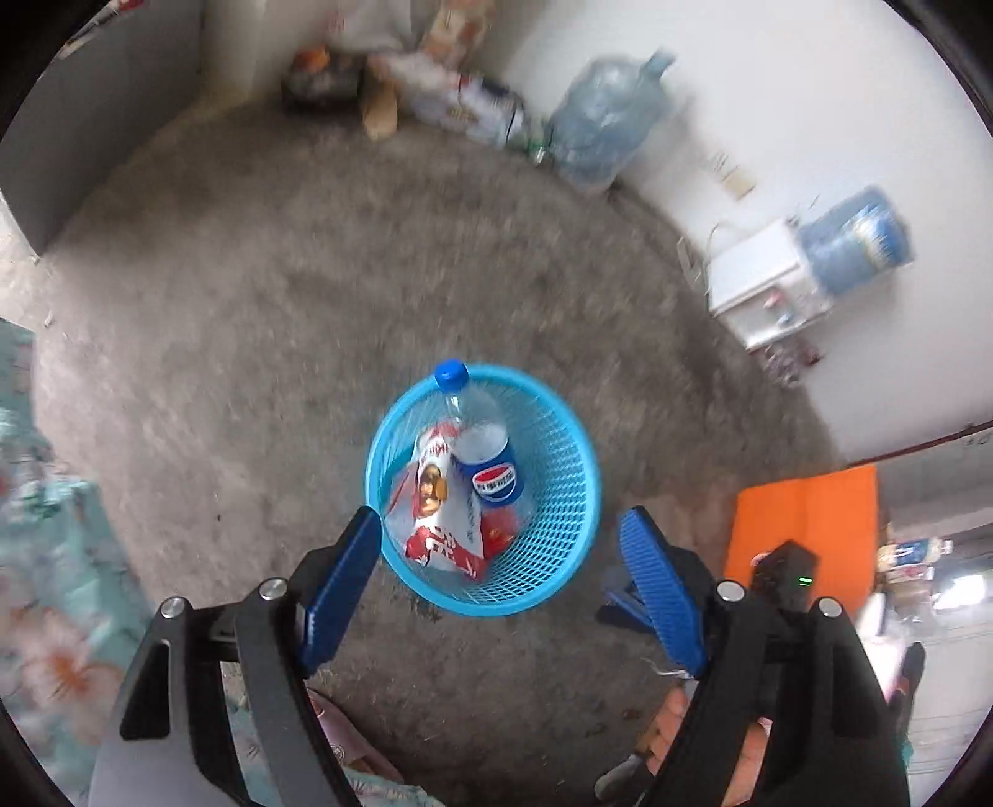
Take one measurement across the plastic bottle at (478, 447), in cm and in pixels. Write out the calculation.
True size ≈ 5.9 cm
Edge pixels: (454, 456), (508, 437)
Apparent size = sqrt((508 - 454)^2 + (456 - 437)^2) = 57 px
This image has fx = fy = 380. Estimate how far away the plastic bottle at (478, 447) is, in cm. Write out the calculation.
Depth = focal length * true size / apparent size = 380 * 5.9 / 57 = 39.3 cm
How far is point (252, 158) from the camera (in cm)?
53.2
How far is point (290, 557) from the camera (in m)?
0.447
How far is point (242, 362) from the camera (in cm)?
47.3
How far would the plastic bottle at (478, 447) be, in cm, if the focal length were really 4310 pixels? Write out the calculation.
Depth = focal length * true size / apparent size = 4310 * 5.9 / 57 = 446.1 cm
